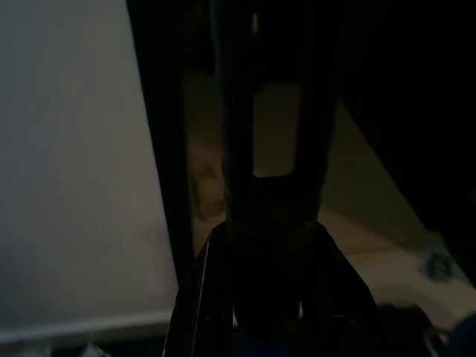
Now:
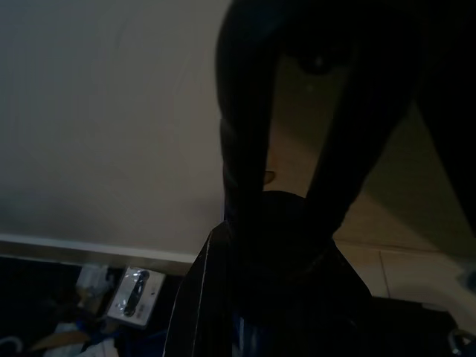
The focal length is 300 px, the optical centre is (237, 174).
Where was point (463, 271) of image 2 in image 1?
[421, 261]
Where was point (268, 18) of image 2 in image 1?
moved
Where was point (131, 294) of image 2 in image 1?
out of view
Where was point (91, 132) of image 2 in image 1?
out of view
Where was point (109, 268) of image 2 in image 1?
[54, 351]
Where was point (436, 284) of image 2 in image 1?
[402, 280]
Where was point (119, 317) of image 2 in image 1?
out of view
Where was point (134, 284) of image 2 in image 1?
out of view
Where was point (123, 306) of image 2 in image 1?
out of view
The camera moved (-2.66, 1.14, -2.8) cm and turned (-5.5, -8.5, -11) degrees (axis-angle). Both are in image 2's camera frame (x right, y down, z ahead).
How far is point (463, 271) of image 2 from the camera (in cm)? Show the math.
Match in image 1: (421, 261)
Lens distortion: small
Corrected for the turn = (421, 261) rotated by (5.5, 8.5, 11) degrees = (462, 278)
Disparity in y = 278 - 271 = 7 px, too small to triangulate
Estimated depth ≈ 81.0 cm
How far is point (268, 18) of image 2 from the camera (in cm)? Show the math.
Match in image 1: it moved, so can't triangulate
Estimated depth ≈ 4.7 cm
